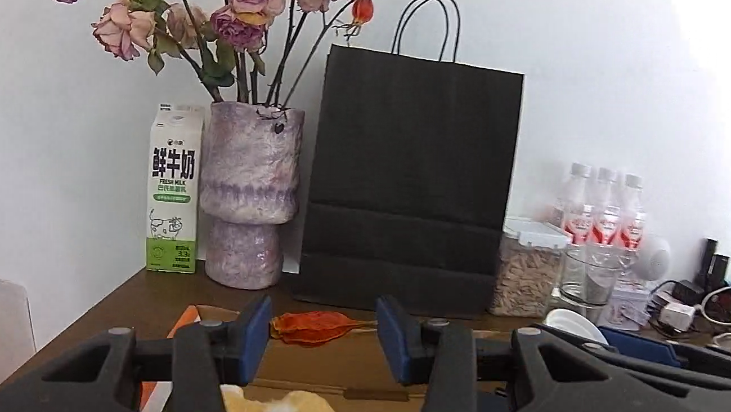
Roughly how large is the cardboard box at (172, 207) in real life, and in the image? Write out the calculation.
True size: about 23.2 cm
Endpoints: (169, 271), (177, 104)
Size in pixels = sqrt((177 - 169)^2 + (271 - 104)^2) = 167 px
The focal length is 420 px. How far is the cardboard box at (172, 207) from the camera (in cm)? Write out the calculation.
Depth = focal length * true size / size in pixels = 420 * 23.2 / 167 = 58.3 cm
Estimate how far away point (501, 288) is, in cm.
53.0
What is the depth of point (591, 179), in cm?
57.1
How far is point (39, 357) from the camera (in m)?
0.304
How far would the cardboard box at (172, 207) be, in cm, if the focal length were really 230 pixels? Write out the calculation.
Depth = focal length * true size / size in pixels = 230 * 23.2 / 167 = 32.0 cm
